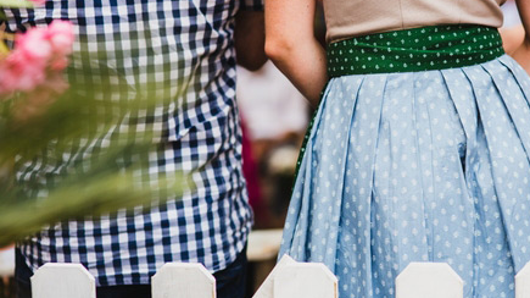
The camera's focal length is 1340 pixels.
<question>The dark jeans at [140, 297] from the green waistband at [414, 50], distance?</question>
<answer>About 0.63 m</answer>
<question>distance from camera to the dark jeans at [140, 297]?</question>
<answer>About 2.26 m</answer>
